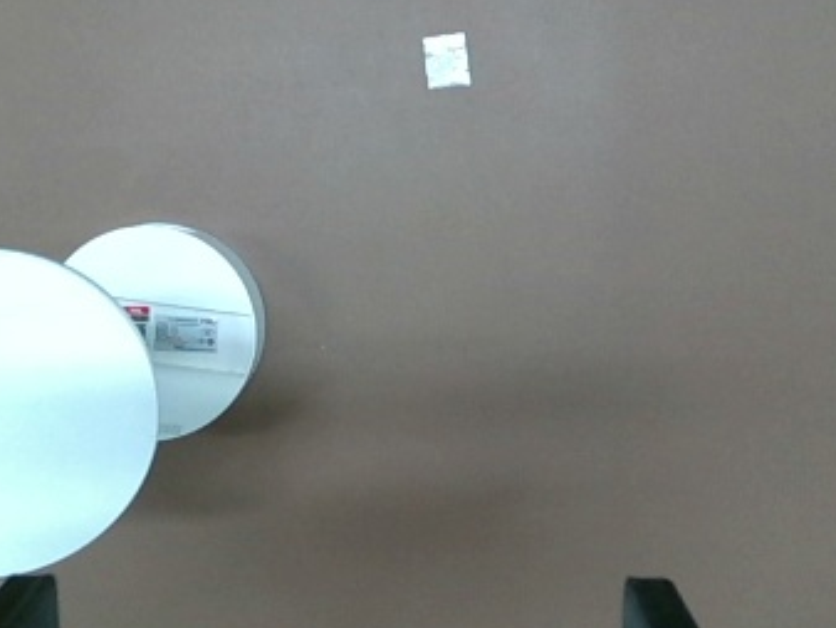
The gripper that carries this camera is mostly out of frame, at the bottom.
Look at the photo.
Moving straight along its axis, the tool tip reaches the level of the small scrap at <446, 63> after 39.2 cm.
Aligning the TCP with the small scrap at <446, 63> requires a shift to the right.
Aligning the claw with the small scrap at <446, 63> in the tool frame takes 3.4 cm right and 12.8 cm up.
